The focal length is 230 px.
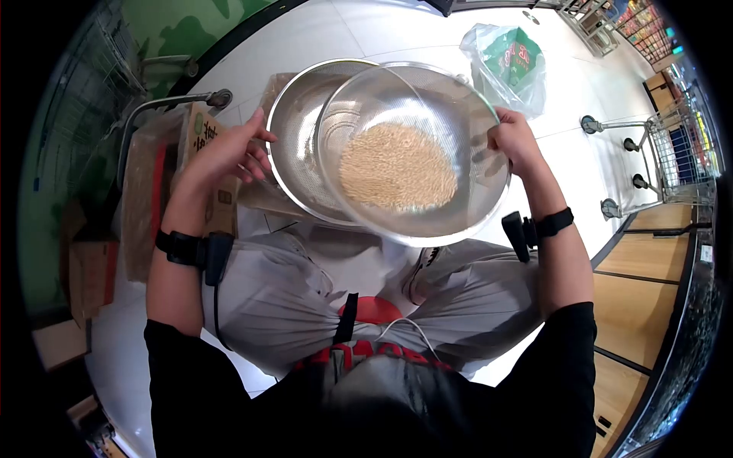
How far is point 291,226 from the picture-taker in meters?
0.759

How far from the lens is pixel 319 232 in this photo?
2.511ft

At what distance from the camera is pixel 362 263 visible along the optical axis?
30.91 inches

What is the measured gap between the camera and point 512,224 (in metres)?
0.280

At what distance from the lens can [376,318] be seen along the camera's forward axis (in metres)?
0.682

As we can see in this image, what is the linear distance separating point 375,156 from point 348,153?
1.65 inches

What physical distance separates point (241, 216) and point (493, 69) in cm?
89.6

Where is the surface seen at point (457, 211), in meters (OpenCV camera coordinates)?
(0.126, -0.029, 0.343)

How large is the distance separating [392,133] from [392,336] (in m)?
0.392

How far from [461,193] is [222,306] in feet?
1.341

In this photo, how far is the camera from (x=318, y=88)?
0.463 metres

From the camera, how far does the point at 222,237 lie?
0.248 meters

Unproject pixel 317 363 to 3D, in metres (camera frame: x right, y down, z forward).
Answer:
(-0.084, 0.197, 0.299)

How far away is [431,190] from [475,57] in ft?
0.987

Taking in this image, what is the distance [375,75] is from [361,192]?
35.9 cm

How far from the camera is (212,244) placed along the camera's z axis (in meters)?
0.241

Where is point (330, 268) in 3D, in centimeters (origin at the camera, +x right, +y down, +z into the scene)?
(-14.9, 13.1, 77.8)

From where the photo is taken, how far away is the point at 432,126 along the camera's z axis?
37.7cm
